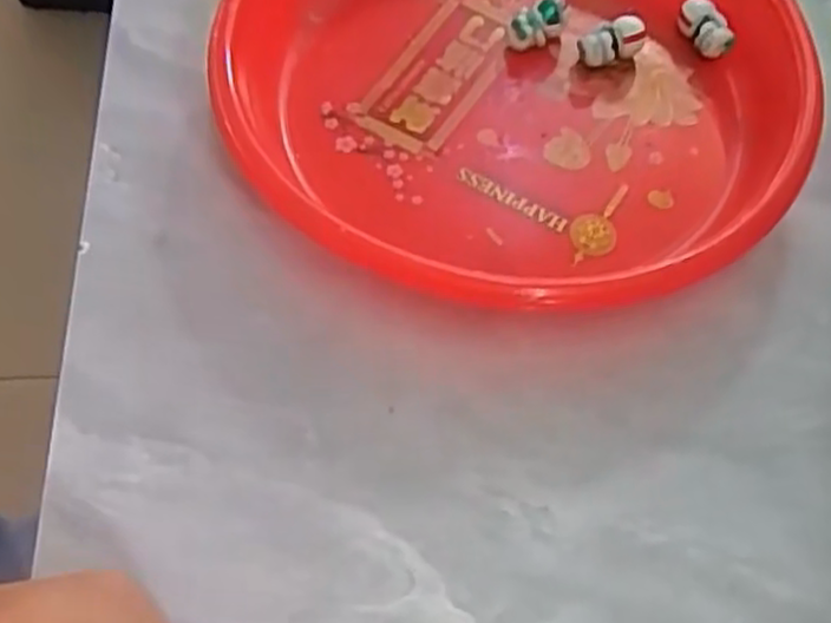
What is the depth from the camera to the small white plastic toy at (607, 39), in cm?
30.2
